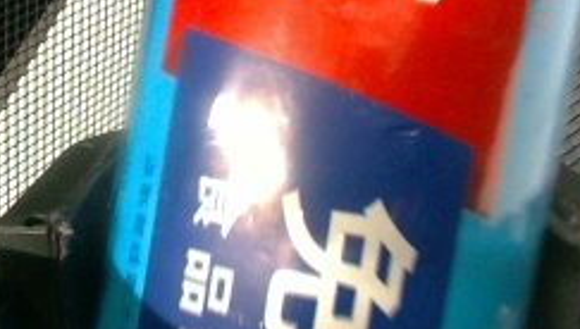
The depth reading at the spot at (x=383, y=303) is 59 millimeters.
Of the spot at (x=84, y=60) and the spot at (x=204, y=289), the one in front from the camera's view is the spot at (x=204, y=289).
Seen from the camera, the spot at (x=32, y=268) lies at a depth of 68 millimeters.
